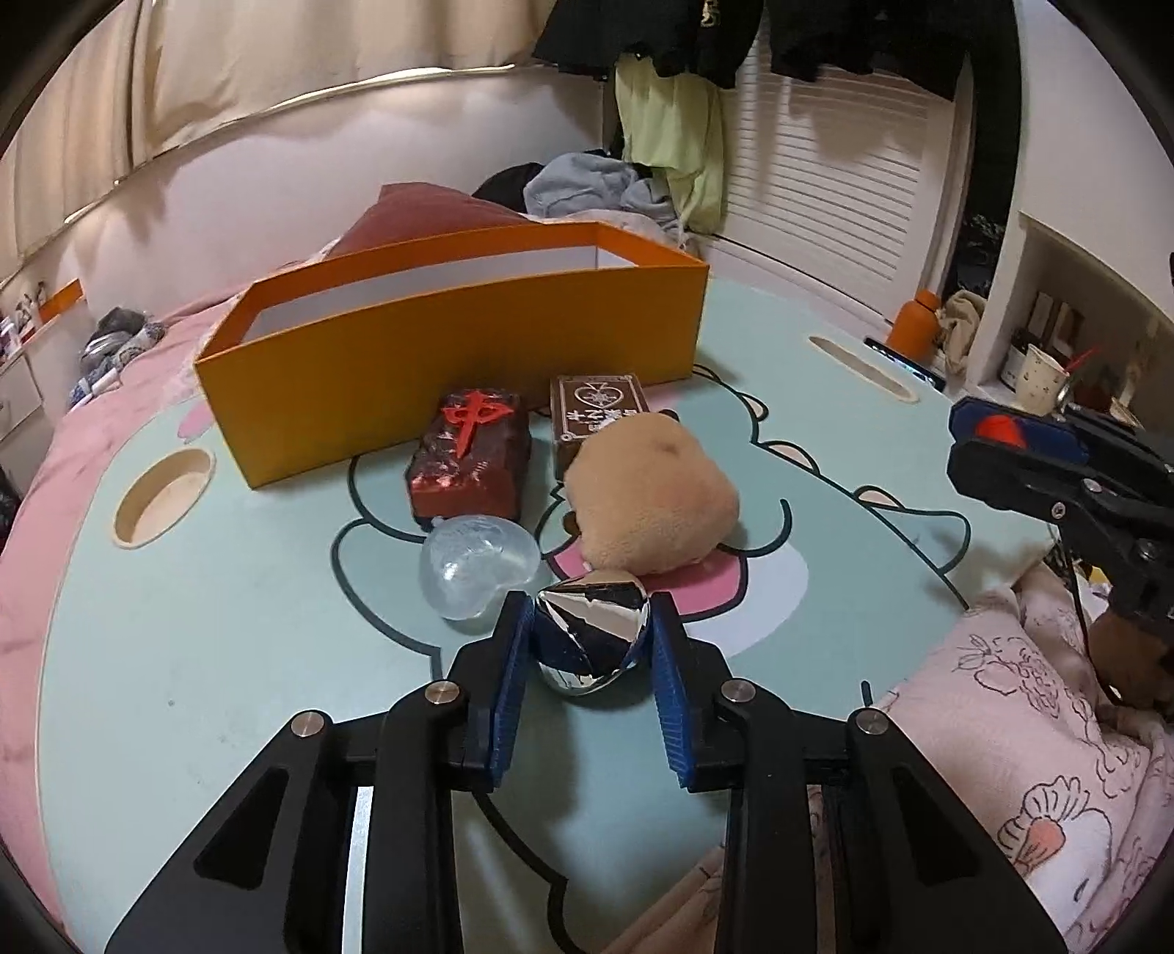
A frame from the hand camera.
**Question:** Quick check: is the tan plush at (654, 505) more than 3 centimeters wide?
1: Yes
2: No
**Answer:** 1

**Question:** Along the horizontal axis of the image, is the orange container at (915, 329) left or right of the tan plush?
1: left
2: right
**Answer:** 2

**Question:** The tan plush stays put; if you carried the orange box at (336, 359) there, would you move it right or left across the image?
1: left
2: right
**Answer:** 2

**Question:** Given that the orange container at (915, 329) won't move, must the brown card box at (588, 402) go left or right to reach it?
1: right
2: left
**Answer:** 1

**Question:** Up or down: where is the tan plush in the image relative to the orange box at (336, 359)?
1: up
2: down
**Answer:** 2

**Question:** Look at the orange container at (915, 329). Is the orange box at (336, 359) farther from the camera than that, or closer?
1: farther
2: closer
**Answer:** 2

**Question:** Is the orange container at (915, 329) positioned nearer to the camera than the brown card box at (588, 402), or farther away from it? Choose closer or farther.
1: closer
2: farther
**Answer:** 2

**Question:** In the displayed image, does the orange container at (915, 329) lie down or up relative to the tan plush?
1: up
2: down
**Answer:** 1

